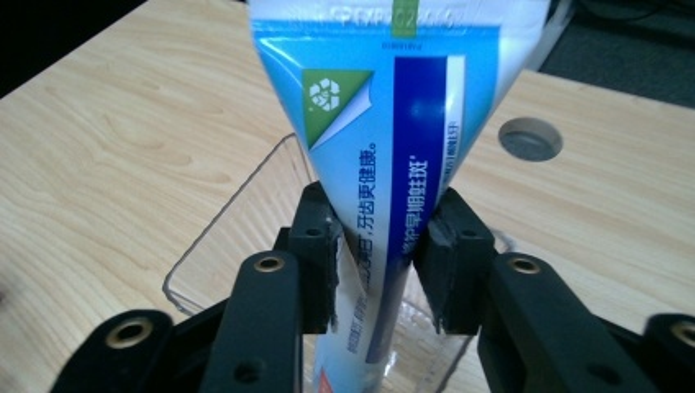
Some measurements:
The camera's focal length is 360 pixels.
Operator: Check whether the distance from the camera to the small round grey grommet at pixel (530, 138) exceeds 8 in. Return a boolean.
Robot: true
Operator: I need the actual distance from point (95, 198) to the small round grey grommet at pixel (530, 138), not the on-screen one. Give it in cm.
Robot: approx. 38.2 cm
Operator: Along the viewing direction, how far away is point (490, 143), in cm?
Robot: approx. 29.8 cm
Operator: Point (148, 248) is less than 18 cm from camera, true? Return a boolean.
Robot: false
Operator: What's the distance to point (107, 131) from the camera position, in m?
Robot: approx. 0.364 m
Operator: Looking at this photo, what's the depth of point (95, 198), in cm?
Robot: approx. 31.4 cm
